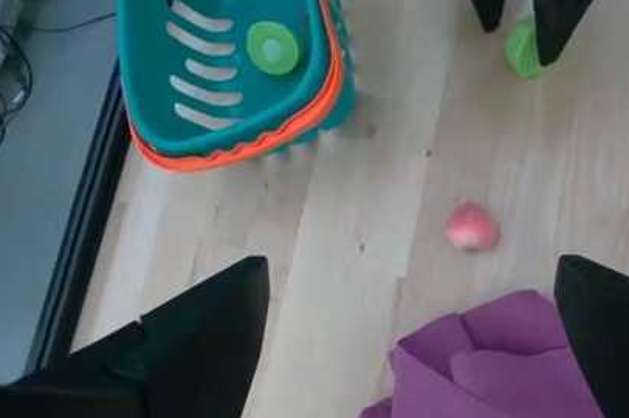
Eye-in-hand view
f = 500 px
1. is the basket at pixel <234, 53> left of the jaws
Yes
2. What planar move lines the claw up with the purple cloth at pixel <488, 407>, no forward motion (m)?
right: 0.049 / down: 0.132
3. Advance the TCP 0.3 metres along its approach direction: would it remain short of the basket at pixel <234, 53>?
Yes
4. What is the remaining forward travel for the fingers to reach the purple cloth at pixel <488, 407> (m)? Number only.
0.105
